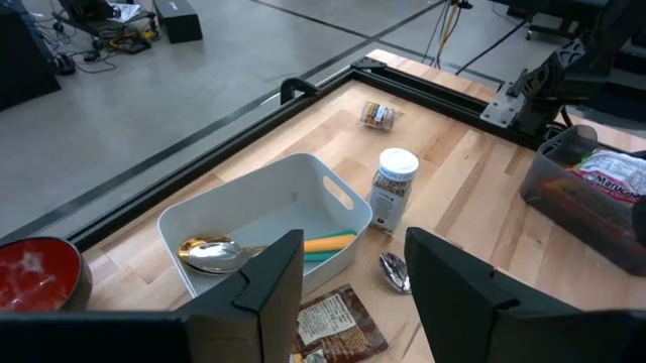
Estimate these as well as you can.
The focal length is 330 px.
Query: Cutting away the image from the bottom up, is the coloured handle at pixel (329,243) gone before the brown sachet at pixel (333,322)?
(1) yes
(2) no
Result: 2
Query: After a quarter turn clockwise of the image, which of the coloured handle at pixel (329,243) or the brown sachet at pixel (333,322) lies closer to the right edge?
(1) the brown sachet
(2) the coloured handle
Result: 2
